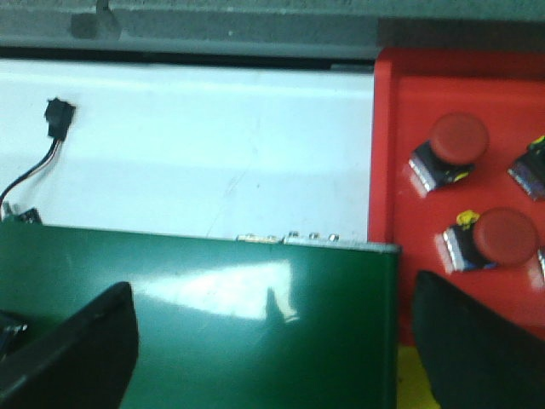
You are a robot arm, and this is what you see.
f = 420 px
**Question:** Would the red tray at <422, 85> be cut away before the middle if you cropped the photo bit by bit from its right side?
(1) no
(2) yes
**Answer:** 2

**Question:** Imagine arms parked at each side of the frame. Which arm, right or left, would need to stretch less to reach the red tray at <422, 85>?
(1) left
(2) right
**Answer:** 2

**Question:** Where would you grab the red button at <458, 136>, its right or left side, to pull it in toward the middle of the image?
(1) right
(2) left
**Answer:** 2

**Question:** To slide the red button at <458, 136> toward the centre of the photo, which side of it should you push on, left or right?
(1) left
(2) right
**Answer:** 2

